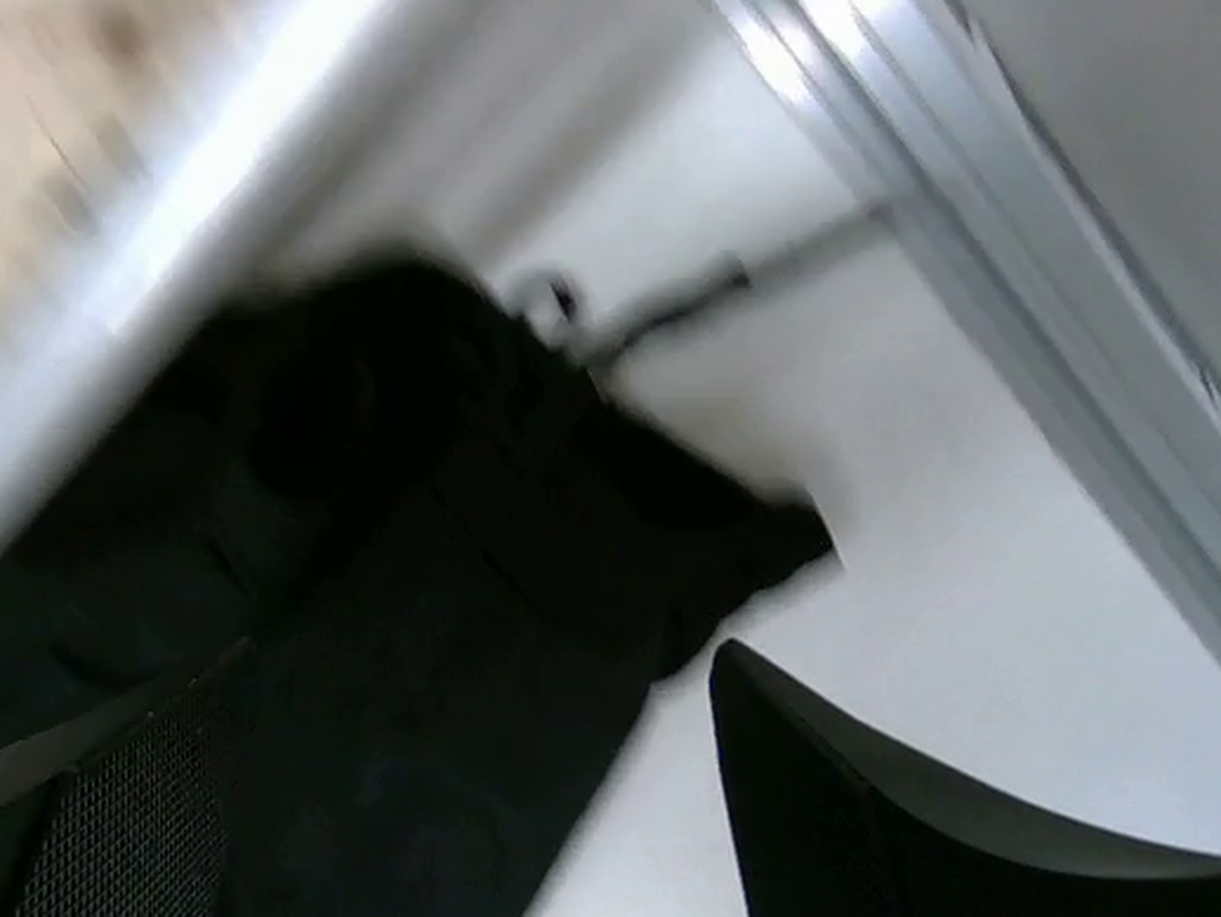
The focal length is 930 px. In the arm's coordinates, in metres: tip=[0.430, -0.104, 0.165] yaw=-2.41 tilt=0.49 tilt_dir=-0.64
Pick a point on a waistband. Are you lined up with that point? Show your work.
Waistband: at (404, 614)
Spot straight below the gripper: (551, 427)
Offset right in the picture: about -0.047 m
Offset up in the picture: about -0.063 m
Picture right, in the arm's axes = (cos(yaw), sin(yaw)) = (cos(-2.41), sin(-2.41)) = (-0.744, -0.668)
Picture up, in the arm's axes = (-sin(yaw), cos(yaw)) = (0.668, -0.744)
Move = offset right * picture right + offset up * picture up = -0.047 * (-0.744, -0.668) + (-0.063) * (0.668, -0.744) = (-0.007, 0.078) m
New position = tip + move = (0.430, -0.104) + (-0.007, 0.078) = (0.423, -0.026) m
Length of the move = sqrt((-0.007)^2 + 0.078^2) = 0.078 m
Lined up (within 0.02 m)? 0.078 >= 0.02, so no
